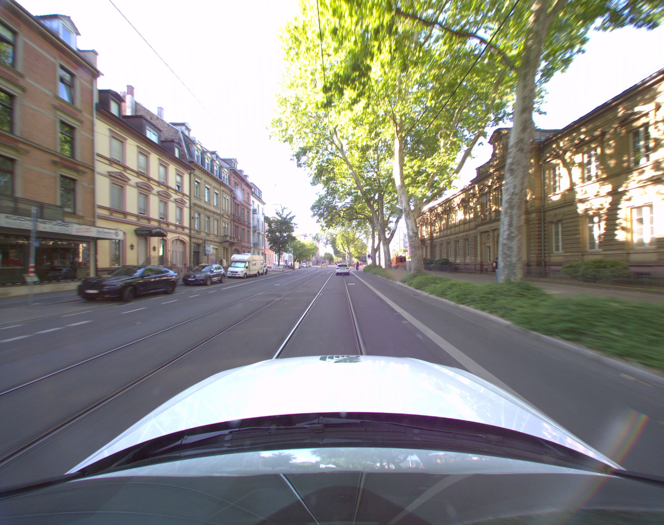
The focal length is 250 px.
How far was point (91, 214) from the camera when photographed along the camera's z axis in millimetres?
16757

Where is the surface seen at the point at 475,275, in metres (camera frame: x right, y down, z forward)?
(12.77, 1.31, 22.90)

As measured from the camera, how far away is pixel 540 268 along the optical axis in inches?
750

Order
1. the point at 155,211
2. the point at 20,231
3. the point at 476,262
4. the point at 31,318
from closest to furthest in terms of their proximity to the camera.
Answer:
1. the point at 31,318
2. the point at 20,231
3. the point at 155,211
4. the point at 476,262

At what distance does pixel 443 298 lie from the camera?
393 inches

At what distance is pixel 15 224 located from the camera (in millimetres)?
11253

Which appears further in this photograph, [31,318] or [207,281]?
[207,281]

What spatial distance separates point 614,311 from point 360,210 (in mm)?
33259

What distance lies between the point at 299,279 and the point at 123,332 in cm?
1709

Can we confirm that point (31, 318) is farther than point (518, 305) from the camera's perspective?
Yes

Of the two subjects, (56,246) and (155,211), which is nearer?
(56,246)

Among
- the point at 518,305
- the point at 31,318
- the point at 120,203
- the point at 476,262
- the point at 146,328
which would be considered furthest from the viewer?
the point at 476,262

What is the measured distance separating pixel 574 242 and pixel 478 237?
10.4 m

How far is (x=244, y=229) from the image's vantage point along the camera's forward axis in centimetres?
4514

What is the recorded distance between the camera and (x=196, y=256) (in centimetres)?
3016

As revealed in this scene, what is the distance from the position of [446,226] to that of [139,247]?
3656 centimetres

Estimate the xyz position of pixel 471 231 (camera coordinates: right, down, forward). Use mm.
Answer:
(16167, -3458, 29801)

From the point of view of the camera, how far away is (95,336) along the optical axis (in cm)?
551

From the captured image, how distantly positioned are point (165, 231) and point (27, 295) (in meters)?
12.1

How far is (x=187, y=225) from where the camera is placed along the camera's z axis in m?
27.5

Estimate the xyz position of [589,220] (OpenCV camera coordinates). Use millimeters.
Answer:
(16575, -2636, 16267)

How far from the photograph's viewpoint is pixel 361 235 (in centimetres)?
7992

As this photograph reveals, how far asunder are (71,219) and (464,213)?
36.5 meters
